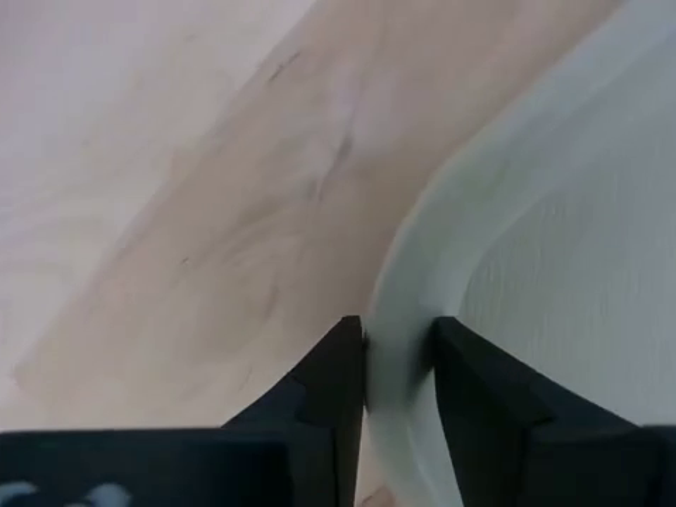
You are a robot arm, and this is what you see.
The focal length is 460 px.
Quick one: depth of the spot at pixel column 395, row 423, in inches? 4.2 inches
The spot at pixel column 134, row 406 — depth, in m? 0.133 metres
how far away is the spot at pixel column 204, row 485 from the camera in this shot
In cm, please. 3.7 centimetres
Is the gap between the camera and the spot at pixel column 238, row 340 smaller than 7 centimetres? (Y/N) N
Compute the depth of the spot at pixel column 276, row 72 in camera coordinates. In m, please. 0.115 metres
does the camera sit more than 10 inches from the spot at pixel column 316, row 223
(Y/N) N
